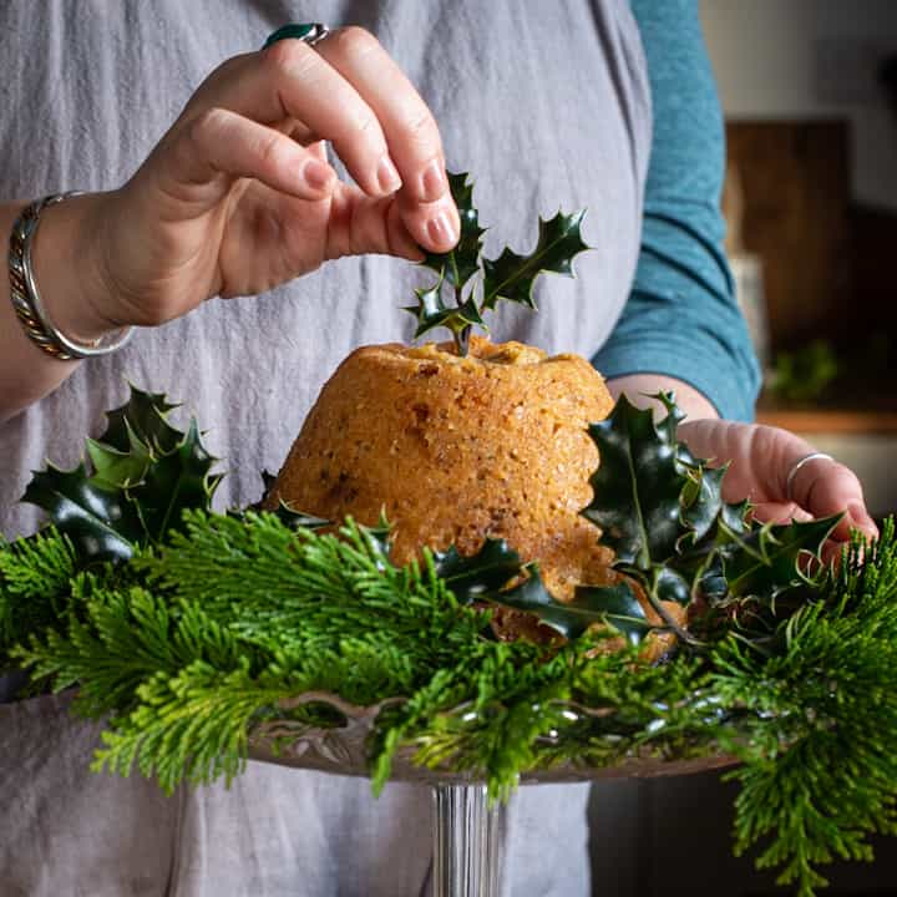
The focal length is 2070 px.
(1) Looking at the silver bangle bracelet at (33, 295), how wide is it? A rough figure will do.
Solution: Around 6 centimetres
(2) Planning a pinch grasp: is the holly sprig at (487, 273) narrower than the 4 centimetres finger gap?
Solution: No
